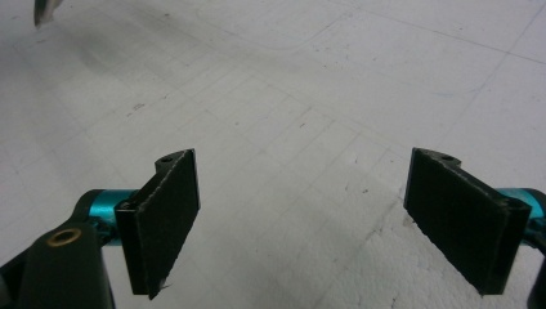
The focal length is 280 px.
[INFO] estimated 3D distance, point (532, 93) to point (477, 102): 3.6 centimetres
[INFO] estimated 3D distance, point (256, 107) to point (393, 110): 9.3 centimetres
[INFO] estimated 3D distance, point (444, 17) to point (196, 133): 23.7 centimetres
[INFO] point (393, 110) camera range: 18.7 centimetres
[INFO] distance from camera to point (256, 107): 20.1 centimetres
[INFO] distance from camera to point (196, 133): 19.2 centimetres
